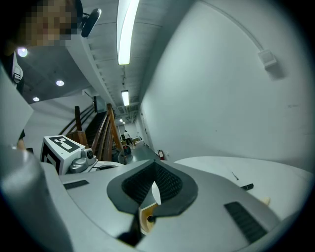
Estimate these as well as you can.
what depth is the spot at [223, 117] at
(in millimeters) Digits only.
466
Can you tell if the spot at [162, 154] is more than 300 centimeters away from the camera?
no
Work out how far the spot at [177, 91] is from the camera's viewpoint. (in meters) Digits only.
0.892
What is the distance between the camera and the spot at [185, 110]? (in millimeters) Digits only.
849
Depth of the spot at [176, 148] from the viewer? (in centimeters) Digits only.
127.1
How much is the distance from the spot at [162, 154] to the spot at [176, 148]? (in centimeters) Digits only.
76.7
